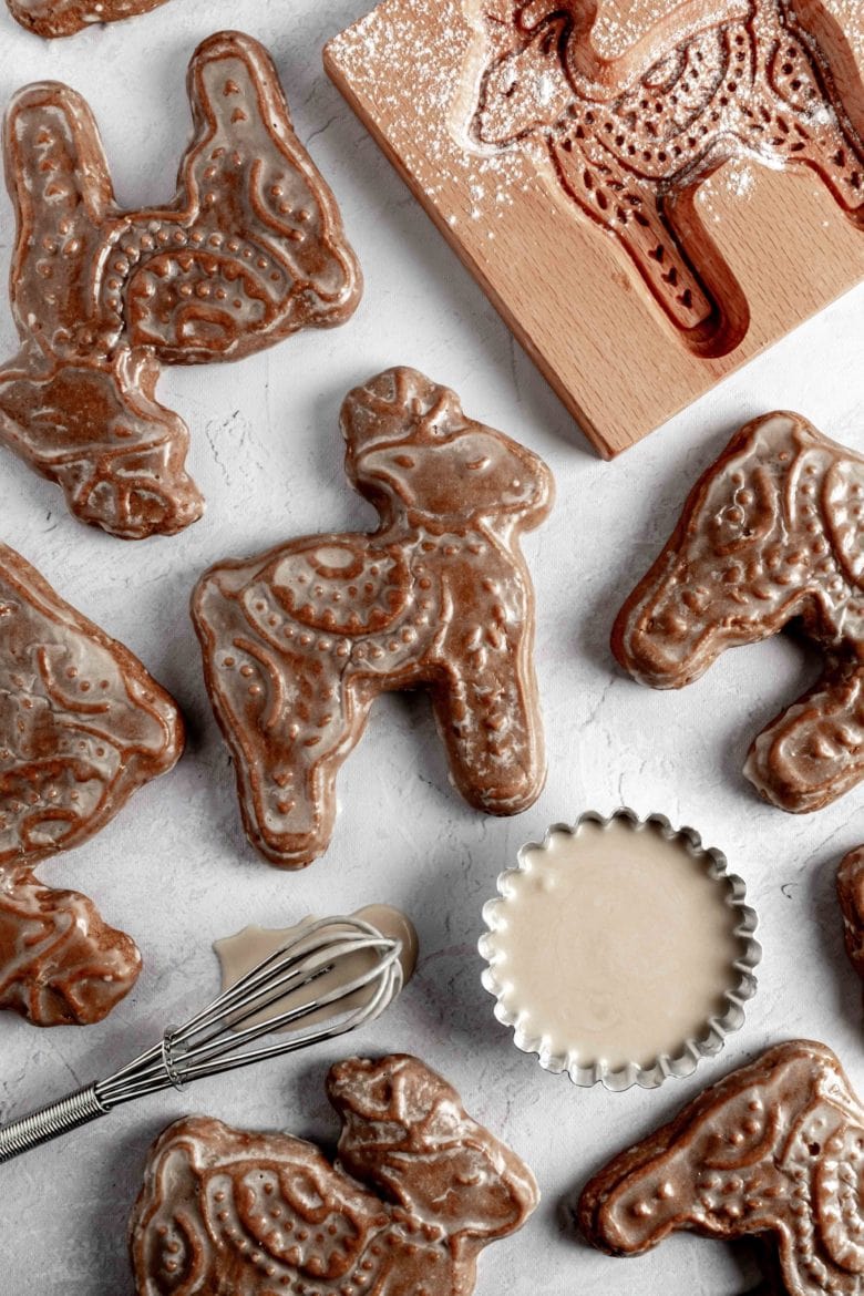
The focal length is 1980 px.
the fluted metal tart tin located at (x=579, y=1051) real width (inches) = 3
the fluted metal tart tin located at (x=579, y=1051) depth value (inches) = 19
